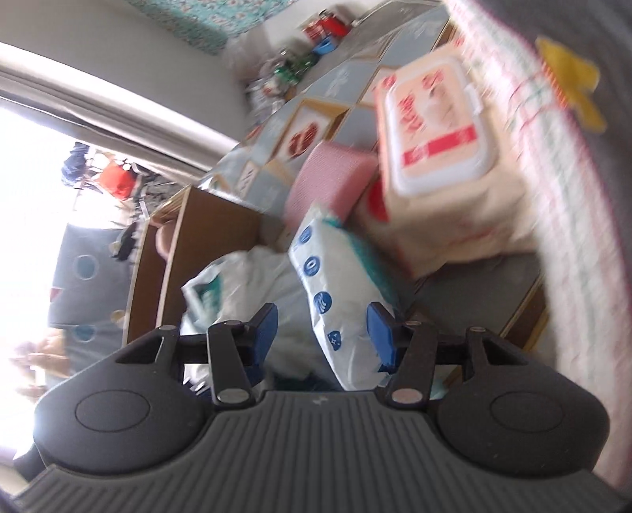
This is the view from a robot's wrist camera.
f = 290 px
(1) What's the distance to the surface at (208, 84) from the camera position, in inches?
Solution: 62.1
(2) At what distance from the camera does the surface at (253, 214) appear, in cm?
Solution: 43.3
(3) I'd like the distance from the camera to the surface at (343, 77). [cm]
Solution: 39.8
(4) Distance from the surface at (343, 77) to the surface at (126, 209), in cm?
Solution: 266.0
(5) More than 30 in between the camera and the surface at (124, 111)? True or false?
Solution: true
